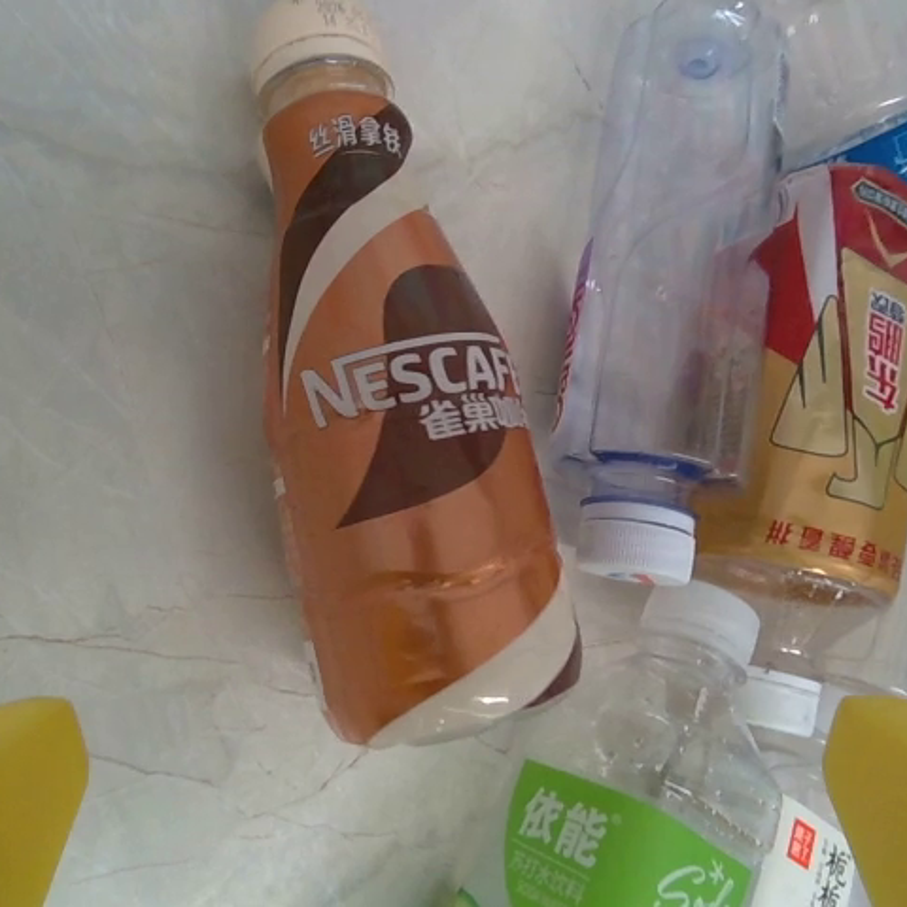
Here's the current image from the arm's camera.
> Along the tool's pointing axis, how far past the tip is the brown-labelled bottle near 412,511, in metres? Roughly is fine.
0.05 metres
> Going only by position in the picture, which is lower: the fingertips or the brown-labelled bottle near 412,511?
the fingertips
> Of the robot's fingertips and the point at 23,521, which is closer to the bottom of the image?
the robot's fingertips
